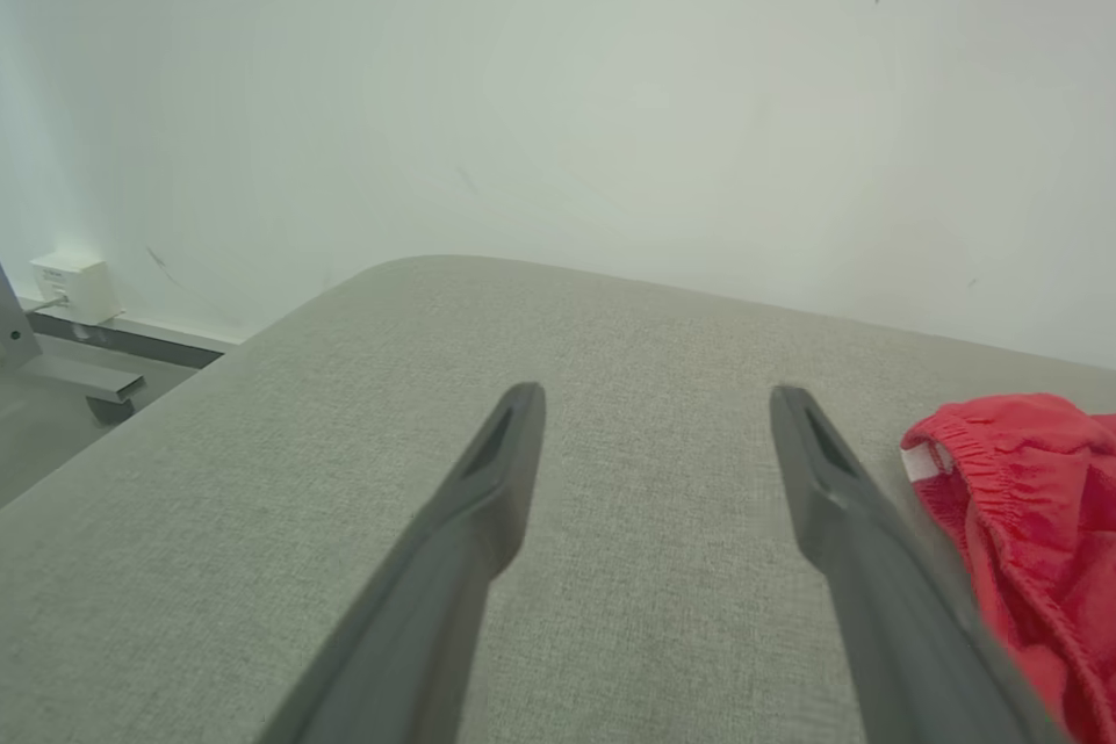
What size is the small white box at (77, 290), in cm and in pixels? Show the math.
Actual size ≈ 10.7 cm
Edges: (65, 252), (88, 324)
Size in the image = √((88 - 65)² + (324 - 252)²) = 76 px
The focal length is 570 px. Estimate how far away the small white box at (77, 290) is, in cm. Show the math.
Distance from the camera = focal length · actual size / size in the image = 570 · 10.7 / 76 = 80.2 cm
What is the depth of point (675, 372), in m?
0.35
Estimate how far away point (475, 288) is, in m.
0.44
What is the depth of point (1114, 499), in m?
0.23
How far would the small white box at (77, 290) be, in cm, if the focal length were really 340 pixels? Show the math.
Distance from the camera = focal length · actual size / size in the image = 340 · 10.7 / 76 = 47.9 cm
